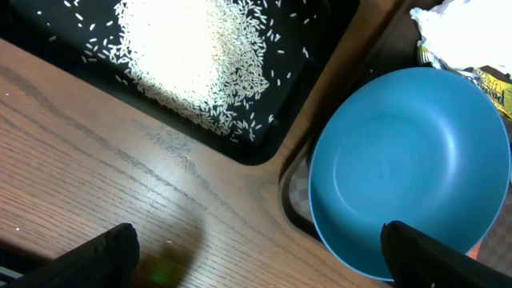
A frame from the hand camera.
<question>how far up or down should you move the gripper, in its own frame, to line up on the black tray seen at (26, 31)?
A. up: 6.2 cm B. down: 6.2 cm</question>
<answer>A. up: 6.2 cm</answer>
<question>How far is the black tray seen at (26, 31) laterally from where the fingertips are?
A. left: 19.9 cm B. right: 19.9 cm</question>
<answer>A. left: 19.9 cm</answer>
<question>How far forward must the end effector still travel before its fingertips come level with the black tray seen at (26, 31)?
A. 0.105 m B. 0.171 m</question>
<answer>B. 0.171 m</answer>
